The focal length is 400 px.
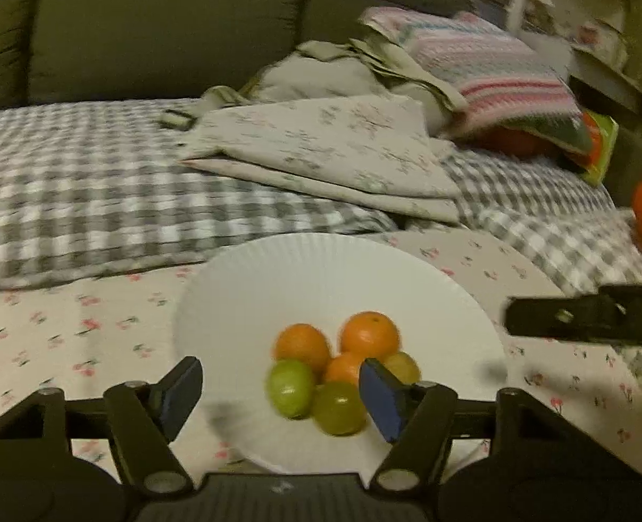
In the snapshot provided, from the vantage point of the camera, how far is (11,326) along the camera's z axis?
22.5 centimetres

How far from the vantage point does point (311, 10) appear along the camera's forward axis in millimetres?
759

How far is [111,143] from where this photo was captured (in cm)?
40.6

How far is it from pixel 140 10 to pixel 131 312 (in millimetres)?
679

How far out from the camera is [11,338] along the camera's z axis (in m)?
0.22

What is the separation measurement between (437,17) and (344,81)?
267 mm

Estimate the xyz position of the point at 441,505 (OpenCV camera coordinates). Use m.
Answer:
(0.020, 0.039, 0.053)

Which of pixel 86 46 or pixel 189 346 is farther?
pixel 86 46

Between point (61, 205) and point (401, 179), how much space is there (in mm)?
347

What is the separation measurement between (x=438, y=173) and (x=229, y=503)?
0.45 m

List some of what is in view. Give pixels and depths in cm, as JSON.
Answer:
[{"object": "white ribbed plate", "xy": [266, 287], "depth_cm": 28.3}, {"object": "striped knitted pillow", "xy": [499, 68], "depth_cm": 55.4}, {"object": "grey checked blanket", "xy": [20, 196], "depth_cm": 27.6}, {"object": "cherry-print cloth", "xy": [20, 340], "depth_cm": 21.9}, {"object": "dark green sofa", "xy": [126, 31], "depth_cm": 61.6}]

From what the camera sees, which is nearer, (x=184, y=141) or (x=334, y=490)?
(x=334, y=490)

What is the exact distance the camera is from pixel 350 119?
0.51 meters

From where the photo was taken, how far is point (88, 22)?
586mm

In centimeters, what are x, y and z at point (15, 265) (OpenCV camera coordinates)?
(-24.8, 0.2, 25.3)

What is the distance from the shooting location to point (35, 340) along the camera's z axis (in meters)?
0.22

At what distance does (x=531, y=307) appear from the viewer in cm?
15.8

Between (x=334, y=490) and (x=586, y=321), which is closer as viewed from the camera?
(x=334, y=490)
